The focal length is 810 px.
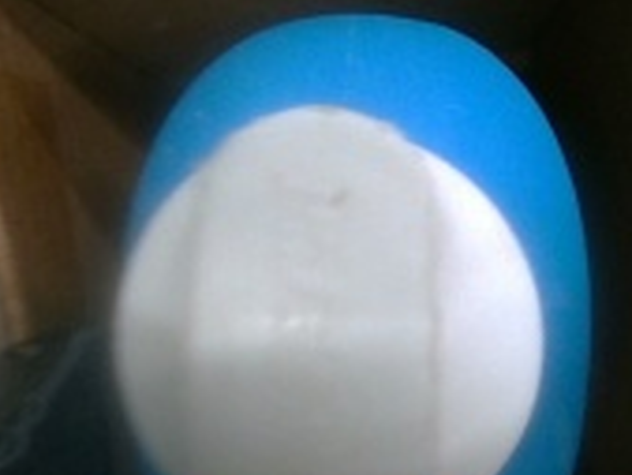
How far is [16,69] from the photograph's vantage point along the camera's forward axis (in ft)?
0.365

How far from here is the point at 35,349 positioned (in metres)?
0.085

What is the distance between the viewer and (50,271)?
0.108 meters

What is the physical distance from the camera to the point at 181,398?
86 mm

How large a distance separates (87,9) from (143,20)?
12mm

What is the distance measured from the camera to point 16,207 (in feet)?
0.341

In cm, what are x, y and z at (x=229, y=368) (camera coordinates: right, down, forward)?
(-1.0, 1.5, 9.2)

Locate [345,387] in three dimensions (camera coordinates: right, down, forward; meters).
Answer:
(0.003, 0.017, 0.090)

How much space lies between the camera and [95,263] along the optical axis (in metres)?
0.125

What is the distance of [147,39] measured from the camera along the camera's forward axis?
0.145 metres

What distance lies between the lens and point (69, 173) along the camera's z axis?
0.122 metres

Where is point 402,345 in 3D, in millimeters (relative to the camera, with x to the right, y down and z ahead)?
(10, 12, 90)

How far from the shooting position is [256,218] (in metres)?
0.083
